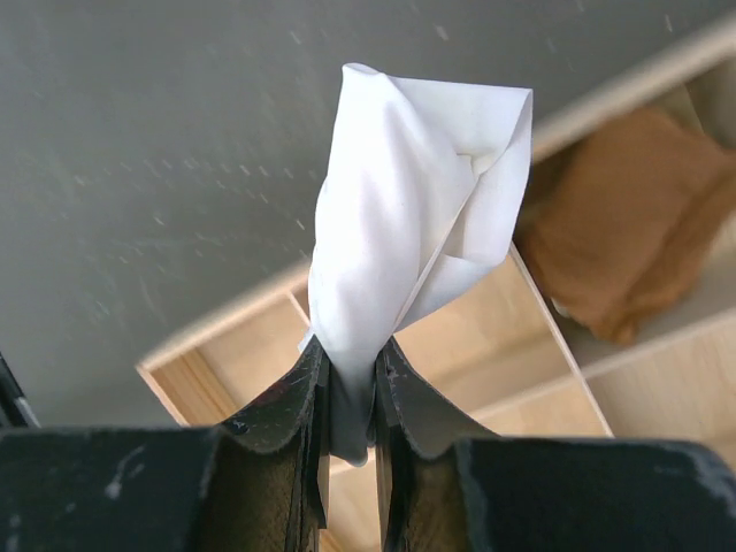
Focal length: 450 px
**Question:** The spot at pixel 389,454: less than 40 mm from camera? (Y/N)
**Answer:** N

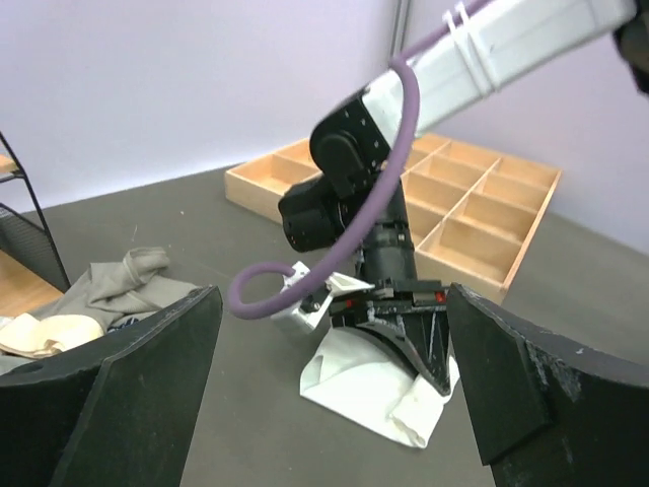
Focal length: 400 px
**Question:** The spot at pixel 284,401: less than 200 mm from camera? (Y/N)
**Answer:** N

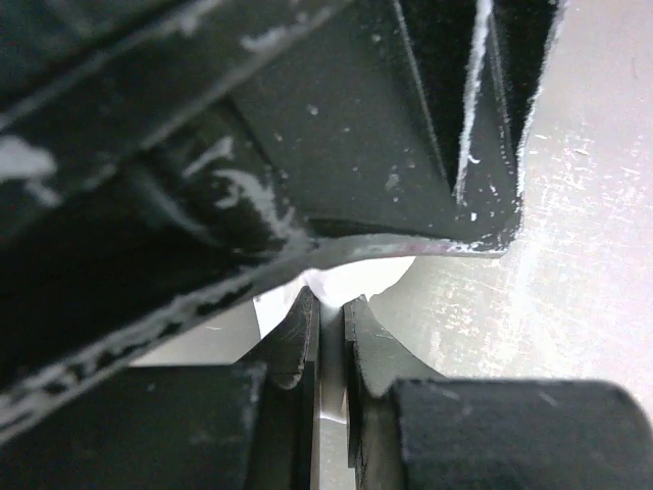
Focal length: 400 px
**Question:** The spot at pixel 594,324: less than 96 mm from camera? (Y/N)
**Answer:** N

